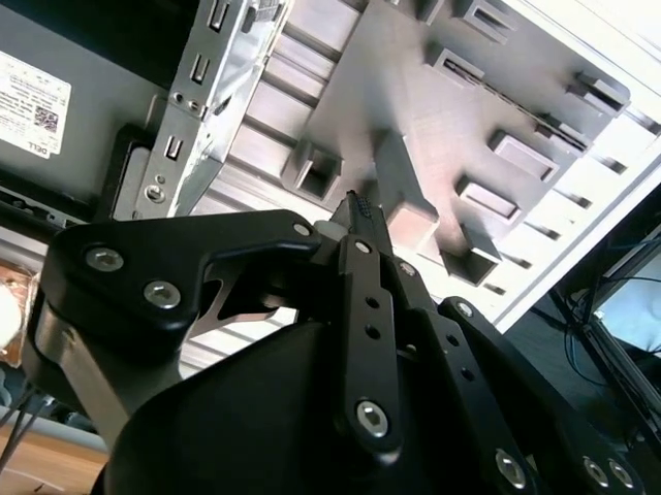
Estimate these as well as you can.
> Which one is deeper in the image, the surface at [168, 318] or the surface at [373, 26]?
The surface at [373, 26]
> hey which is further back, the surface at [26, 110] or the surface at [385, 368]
The surface at [26, 110]
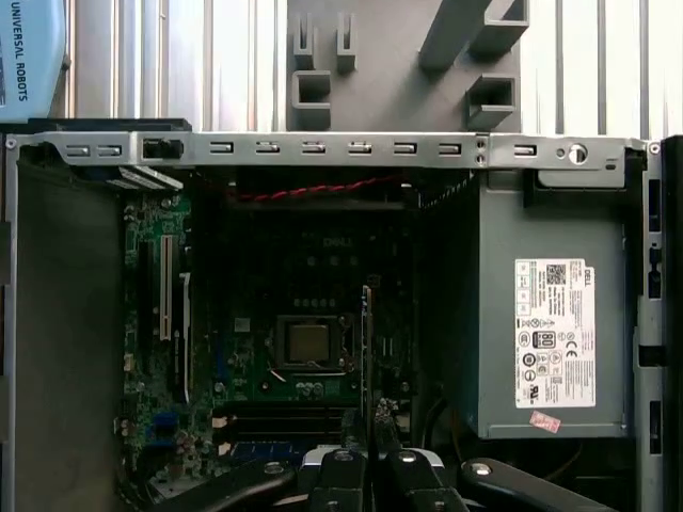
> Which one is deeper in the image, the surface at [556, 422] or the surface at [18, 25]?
The surface at [18, 25]
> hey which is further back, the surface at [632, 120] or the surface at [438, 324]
The surface at [632, 120]
